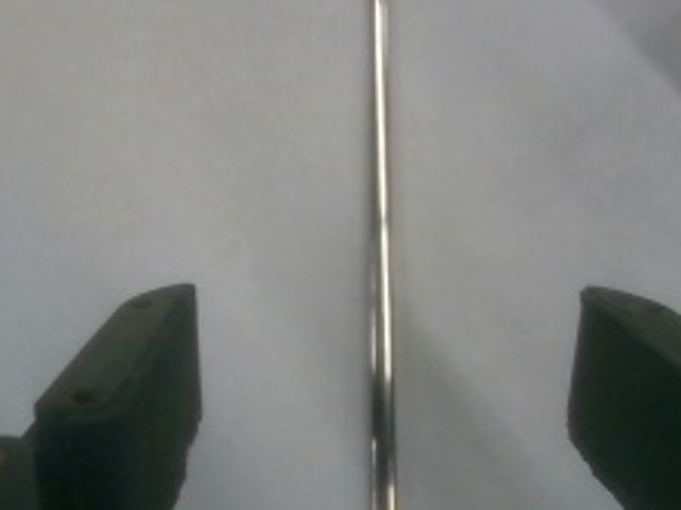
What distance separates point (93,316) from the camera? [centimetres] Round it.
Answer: Approximately 15 centimetres.
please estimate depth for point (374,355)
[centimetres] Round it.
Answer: The camera is 15 centimetres from point (374,355).
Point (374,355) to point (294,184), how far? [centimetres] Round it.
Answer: That's roughly 4 centimetres.
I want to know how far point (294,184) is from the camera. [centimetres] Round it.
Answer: 16 centimetres, roughly.
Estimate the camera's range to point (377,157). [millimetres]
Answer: That's 159 millimetres.
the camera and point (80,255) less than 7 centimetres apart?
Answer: nope
